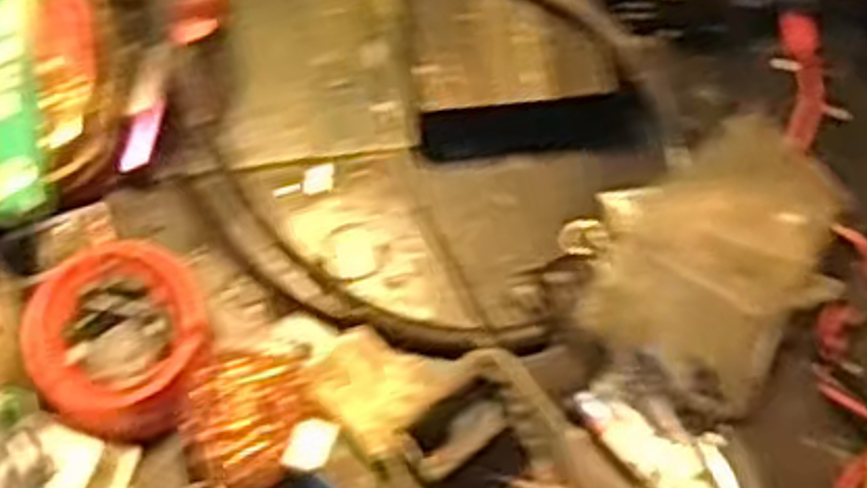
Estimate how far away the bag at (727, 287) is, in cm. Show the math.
Edge pixels: (767, 120), (619, 364)
Real span ≈ 13.7 cm
Span in the image = √((767 − 619)² + (364 − 120)²) = 285 px
Focal length ≈ 1330 px
Depth = focal length × real span ÷ span in the image = 1330 × 13.7 ÷ 285 = 63.9 cm
